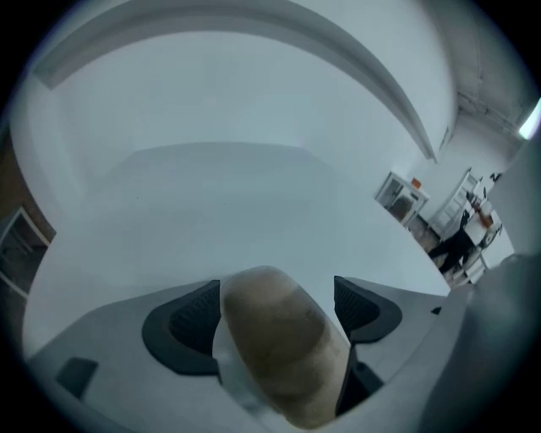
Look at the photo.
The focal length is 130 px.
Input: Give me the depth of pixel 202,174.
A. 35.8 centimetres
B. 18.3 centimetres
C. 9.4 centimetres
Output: A
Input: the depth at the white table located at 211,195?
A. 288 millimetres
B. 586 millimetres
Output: A
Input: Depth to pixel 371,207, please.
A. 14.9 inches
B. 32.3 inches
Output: A
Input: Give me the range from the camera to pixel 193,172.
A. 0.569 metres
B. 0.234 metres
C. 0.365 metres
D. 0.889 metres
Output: C
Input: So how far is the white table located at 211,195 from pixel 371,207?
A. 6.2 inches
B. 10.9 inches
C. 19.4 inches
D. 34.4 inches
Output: C
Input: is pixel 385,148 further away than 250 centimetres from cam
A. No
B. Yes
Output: A
